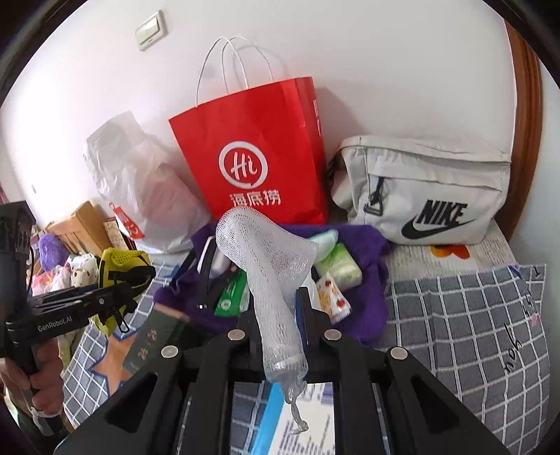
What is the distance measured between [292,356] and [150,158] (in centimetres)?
41.8

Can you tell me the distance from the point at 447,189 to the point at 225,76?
443 mm

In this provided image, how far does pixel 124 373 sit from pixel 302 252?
38.2 centimetres

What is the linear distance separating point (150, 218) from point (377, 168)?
407 mm

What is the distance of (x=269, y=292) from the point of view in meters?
0.096

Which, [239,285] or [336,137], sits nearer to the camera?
[239,285]

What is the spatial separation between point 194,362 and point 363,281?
263mm

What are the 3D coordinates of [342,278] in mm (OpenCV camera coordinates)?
(78, 54, 281)

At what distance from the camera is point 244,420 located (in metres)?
0.188

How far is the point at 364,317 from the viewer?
9.26 inches

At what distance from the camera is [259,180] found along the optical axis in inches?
13.42

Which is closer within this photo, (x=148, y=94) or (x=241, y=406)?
(x=241, y=406)

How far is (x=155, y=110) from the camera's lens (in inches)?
15.17

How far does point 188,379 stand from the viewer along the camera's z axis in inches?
2.50

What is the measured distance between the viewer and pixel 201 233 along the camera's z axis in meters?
0.417

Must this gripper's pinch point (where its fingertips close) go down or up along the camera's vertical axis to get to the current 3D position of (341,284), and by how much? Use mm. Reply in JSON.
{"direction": "down", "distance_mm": 27}

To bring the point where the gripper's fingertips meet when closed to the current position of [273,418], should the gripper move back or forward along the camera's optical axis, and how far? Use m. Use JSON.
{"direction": "forward", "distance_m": 0.019}

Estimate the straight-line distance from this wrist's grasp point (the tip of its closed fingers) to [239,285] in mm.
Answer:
228

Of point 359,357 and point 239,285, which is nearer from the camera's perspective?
point 359,357

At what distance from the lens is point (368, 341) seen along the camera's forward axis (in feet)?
0.681

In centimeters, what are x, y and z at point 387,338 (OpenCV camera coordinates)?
(13.2, 12.9, 23.2)

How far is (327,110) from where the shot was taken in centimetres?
34.5

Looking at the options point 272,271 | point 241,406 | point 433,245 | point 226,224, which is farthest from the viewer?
point 433,245

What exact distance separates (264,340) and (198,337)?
24.9cm

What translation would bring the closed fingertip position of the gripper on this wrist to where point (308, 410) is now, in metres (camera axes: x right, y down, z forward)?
(0.020, 0.120, 0.019)

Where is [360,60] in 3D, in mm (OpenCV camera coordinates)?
(133, -313, 265)

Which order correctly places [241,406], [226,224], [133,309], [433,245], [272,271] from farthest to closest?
1. [433,245]
2. [241,406]
3. [133,309]
4. [226,224]
5. [272,271]
